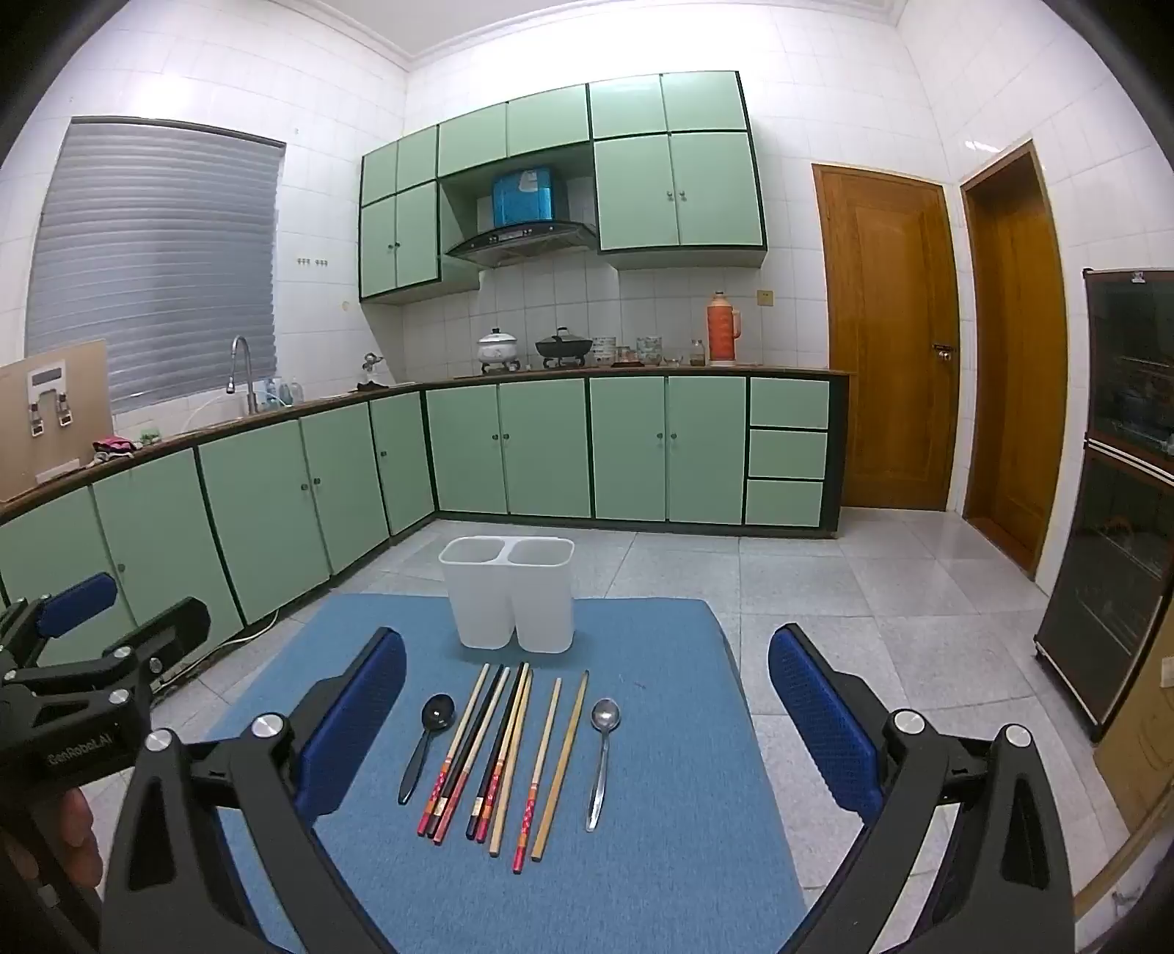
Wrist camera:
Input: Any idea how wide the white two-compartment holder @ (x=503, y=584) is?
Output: 13.8 centimeters.
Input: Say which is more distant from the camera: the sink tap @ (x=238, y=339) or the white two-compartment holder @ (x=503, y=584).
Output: The sink tap.
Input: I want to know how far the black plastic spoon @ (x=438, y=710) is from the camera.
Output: 40.1 centimeters.
